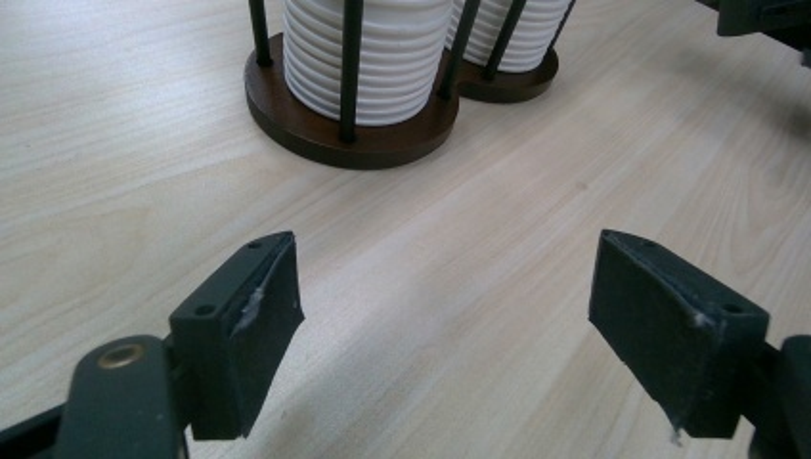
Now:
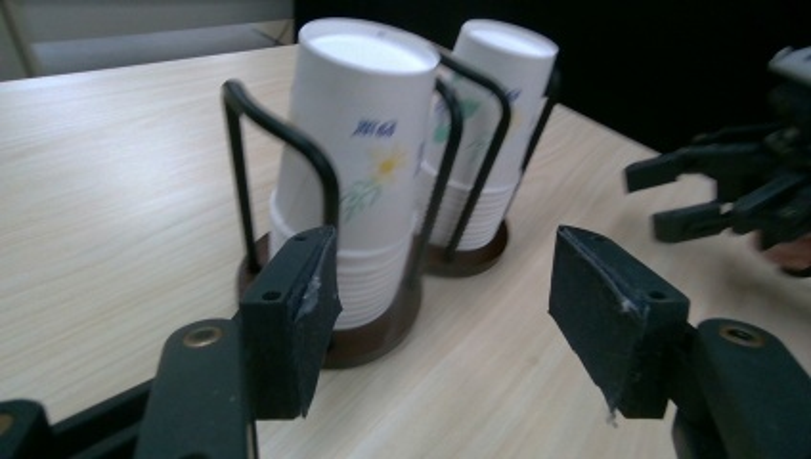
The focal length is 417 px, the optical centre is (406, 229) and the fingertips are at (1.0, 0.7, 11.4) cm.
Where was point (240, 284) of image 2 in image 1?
[250, 79]
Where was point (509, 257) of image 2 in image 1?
[557, 91]
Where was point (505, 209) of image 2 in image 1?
[554, 36]
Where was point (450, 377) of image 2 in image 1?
[487, 190]
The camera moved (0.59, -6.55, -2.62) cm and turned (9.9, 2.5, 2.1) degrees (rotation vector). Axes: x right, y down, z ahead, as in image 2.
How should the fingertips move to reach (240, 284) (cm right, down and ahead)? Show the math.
Same point in image 1: (250, 79)
Lens distortion: small
Without the rotation = (250, 79) rotated by (-9.9, -2.5, -2.1) degrees = (232, 160)
Parallax in y = 160 - 284 = -124 px
Pixels from centre = 160 - 229 = -69 px
Depth = (focal length * move down - pixels from centre * move ahead) / parallax = (417 * (-6.55) - (-69) * (-2.62)) / (-124) = (-2731.35 - 180.78) / (-124) = -2912.13 / (-124) = 23.5 cm
Right of the camera = (x - centre x) * depth / focal length = (240 - 406) * 23.5 / 417 = -9.4 cm
Down from the camera = (y - centre y) * depth / focal length = (284 - 229) * 23.5 / 417 = 3.1 cm
Offset = (right, down, depth) - fingertips = (-9.4, 3.1, 23.5) - (1.0, 0.7, 11.4) = (-10.4, 2.4, 12.1) cm
Is that point where the fingertips would close? no
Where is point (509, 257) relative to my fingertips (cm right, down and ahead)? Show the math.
Same point in image 1: (557, 91)
Lens distortion: small
Without the rotation = (557, 91) rotated by (-9.9, -2.5, -2.1) degrees = (527, 164)
Parallax in y = 164 - 257 = -93 px
Pixels from centre = 164 - 229 = -65 px
Depth = (focal length * move down - pixels from centre * move ahead) / parallax = (417 * (-6.55) - (-65) * (-2.62)) / (-93) = (-2731.35 - 170.3) / (-93) = -2901.65 / (-93) = 31.2 cm
Right of the camera = (x - centre x) * depth / focal length = (509 - 406) * 31.2 / 417 = 7.7 cm
Down from the camera = (y - centre y) * depth / focal length = (257 - 229) * 31.2 / 417 = 2.1 cm
Offset = (right, down, depth) - fingertips = (7.7, 2.1, 31.2) - (1.0, 0.7, 11.4) = (6.7, 1.4, 19.8) cm
Is that point where the fingertips would close? no
